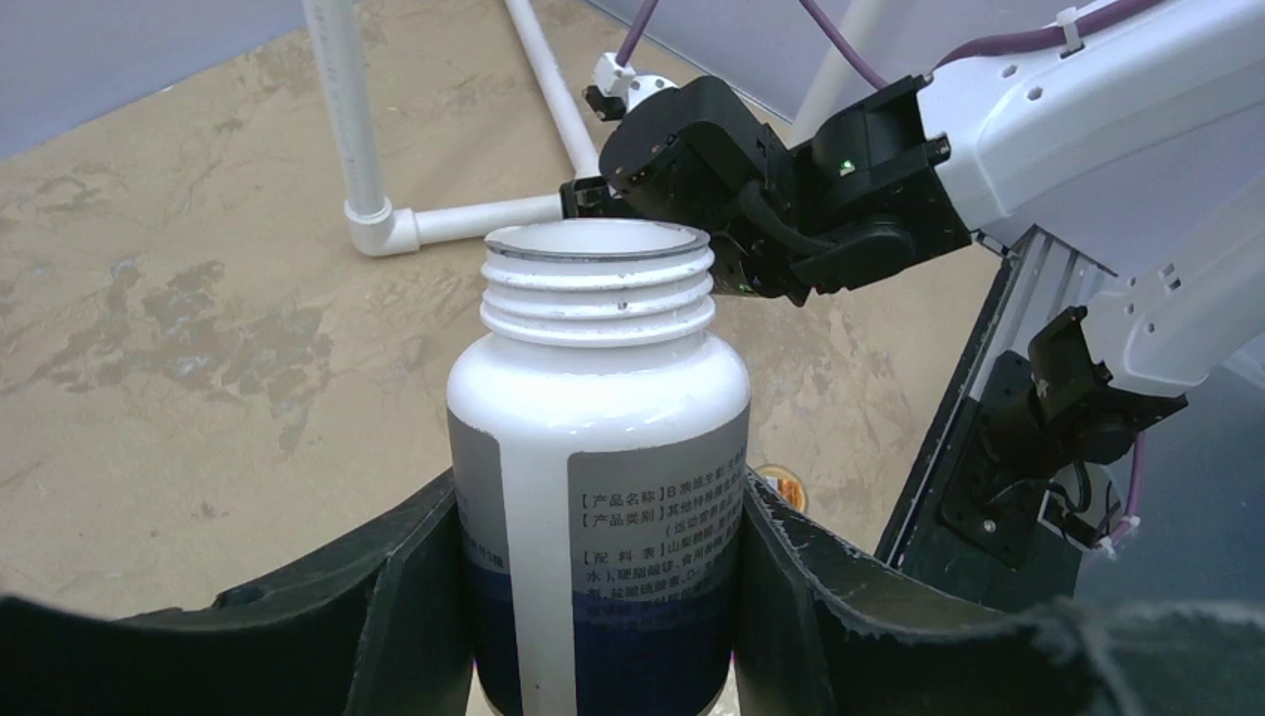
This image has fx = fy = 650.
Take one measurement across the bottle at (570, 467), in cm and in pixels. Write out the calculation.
True span ≈ 4.7 cm
Edge pixels: (452, 467), (746, 467)
Span in pixels = 746 − 452 = 294 px
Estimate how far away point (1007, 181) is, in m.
0.279
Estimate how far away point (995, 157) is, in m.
0.272
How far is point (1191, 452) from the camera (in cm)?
57.2
